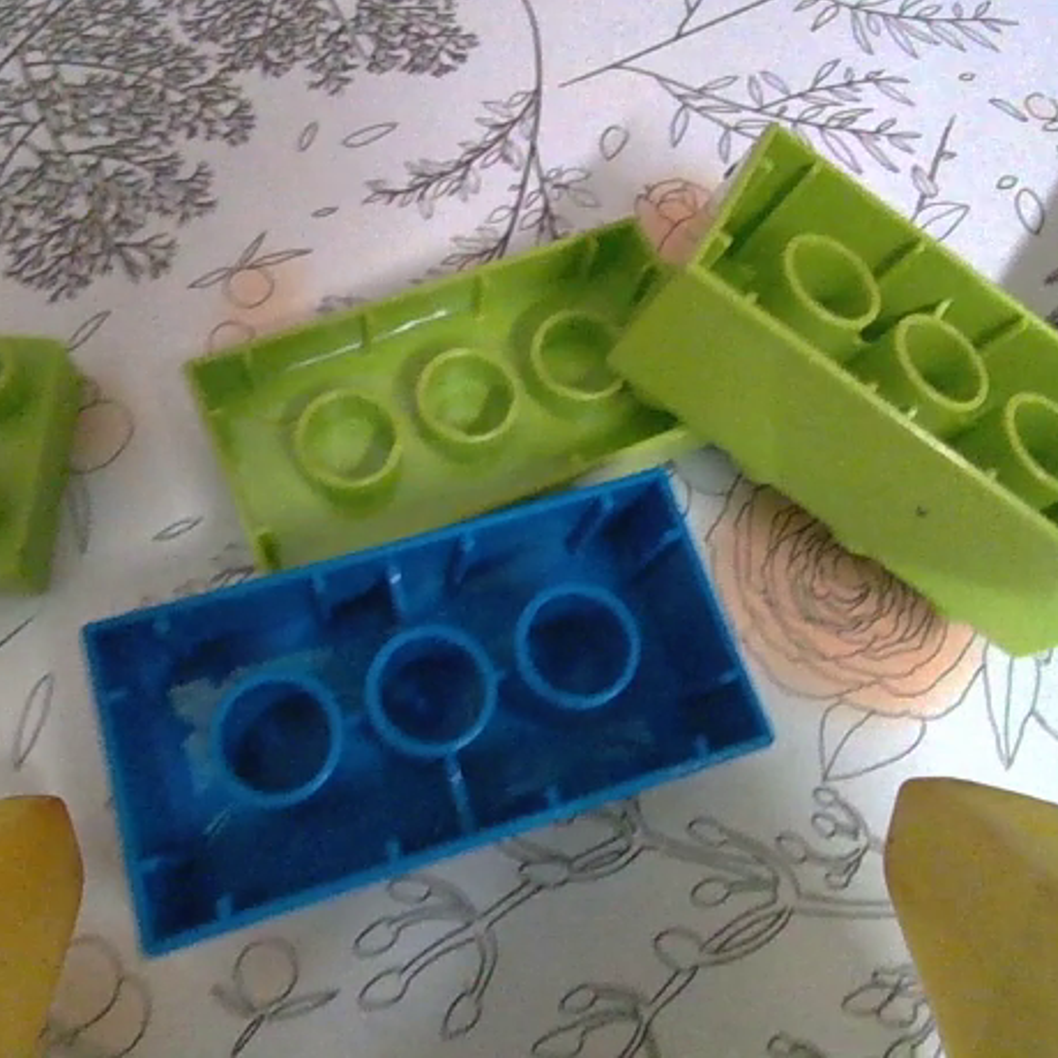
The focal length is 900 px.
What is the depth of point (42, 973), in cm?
8.8
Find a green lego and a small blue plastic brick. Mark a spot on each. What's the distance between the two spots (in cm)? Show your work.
Green lego: at (1001, 517), depth ≈ 9.4 cm
Small blue plastic brick: at (346, 722), depth ≈ 9.8 cm
Gap across the image ≈ 7.3 cm
Depth gap = 9.8 - 9.4 = 0.4 cm
Total distance = √(gap across the image² + depth gap²) = √(7.3² + 0.4²) = 7.3 cm
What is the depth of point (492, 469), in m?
0.114
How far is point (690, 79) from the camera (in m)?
0.150
